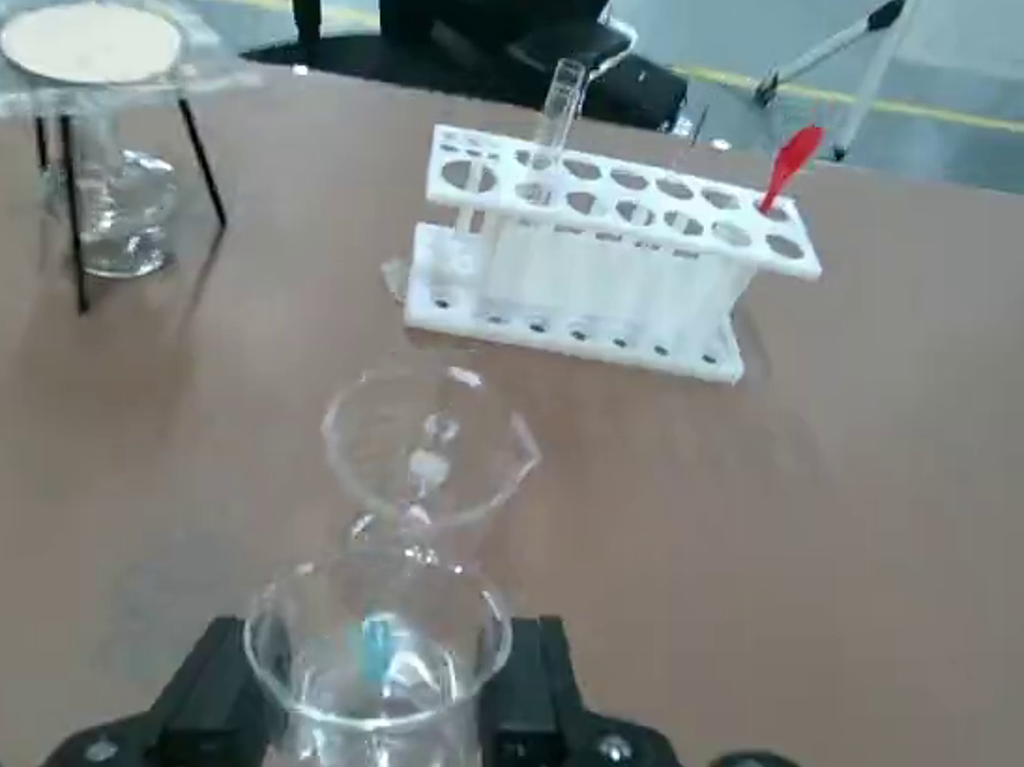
<question>At what distance from the camera does the round-topped stand appear? Answer in a sentence. It may not be in the frame, in which case answer "N/A".</question>
<answer>Seen from the camera, the round-topped stand lies at a depth of 347 millimetres.</answer>
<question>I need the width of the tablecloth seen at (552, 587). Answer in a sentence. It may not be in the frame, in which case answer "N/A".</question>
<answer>N/A</answer>
<question>Where in the image can you see a white holed rack? It may not be in the frame, in which case answer "N/A".</question>
<answer>(573, 317)</answer>
